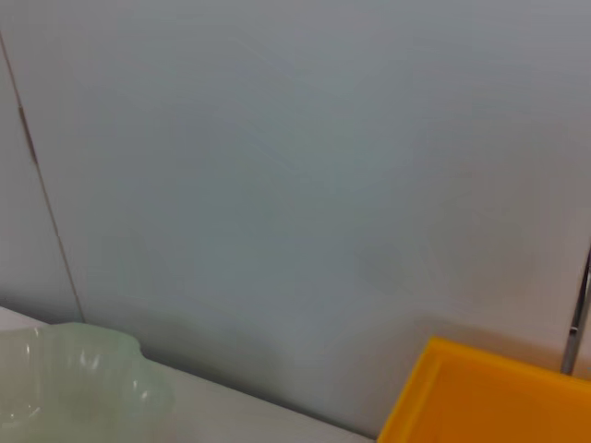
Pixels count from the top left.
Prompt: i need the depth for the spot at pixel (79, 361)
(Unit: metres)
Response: 0.42m

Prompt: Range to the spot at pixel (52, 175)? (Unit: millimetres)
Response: 448mm

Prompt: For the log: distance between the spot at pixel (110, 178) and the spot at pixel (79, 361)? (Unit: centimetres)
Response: 14cm

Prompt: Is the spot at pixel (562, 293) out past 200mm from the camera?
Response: yes

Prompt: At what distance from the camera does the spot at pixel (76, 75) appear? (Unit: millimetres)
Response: 387mm

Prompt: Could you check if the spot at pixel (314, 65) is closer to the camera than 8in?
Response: no

